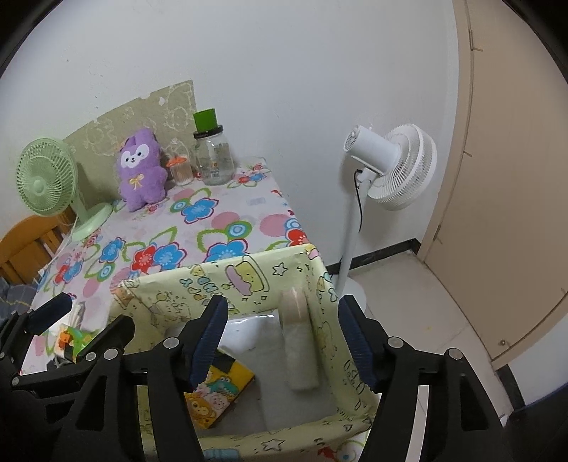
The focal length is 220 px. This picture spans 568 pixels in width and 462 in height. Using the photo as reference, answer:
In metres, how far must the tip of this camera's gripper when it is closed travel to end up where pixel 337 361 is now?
0.061

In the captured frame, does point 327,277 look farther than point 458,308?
No

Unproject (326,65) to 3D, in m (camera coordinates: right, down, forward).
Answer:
(0.133, -0.535, 0.485)

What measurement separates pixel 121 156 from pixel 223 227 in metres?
0.398

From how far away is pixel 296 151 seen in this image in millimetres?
661

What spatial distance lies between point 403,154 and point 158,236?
0.647 metres

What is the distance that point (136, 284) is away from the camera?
6.81 inches

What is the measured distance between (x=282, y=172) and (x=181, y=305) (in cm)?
59.0

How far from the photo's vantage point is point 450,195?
83.2cm

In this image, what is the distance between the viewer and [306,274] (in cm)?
19.9

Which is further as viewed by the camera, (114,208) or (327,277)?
(114,208)

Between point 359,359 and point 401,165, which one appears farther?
point 401,165

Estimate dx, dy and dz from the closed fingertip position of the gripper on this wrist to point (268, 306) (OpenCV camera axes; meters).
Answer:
(-0.016, 0.030, 0.095)

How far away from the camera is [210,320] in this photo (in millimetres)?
88

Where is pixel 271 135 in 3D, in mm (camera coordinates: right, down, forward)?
(-33, -328, 608)

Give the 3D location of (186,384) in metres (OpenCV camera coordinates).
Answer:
(-0.032, 0.047, 0.057)

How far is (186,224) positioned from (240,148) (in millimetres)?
328

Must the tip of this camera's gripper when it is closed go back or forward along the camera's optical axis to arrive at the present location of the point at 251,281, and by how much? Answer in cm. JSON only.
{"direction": "forward", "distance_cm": 6.8}

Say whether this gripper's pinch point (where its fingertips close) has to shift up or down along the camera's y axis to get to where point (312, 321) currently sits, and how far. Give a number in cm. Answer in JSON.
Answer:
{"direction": "down", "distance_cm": 3.7}

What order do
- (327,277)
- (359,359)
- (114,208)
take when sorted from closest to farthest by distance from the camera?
(359,359), (327,277), (114,208)

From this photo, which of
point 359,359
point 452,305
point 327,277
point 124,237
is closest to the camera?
point 359,359

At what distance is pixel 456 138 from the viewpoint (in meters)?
0.670

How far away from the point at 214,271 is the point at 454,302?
4.353 ft

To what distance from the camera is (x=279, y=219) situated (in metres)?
0.388

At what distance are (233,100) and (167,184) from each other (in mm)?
301

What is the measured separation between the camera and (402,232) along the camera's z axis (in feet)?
3.598

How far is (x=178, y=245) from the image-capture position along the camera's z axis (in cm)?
36.0
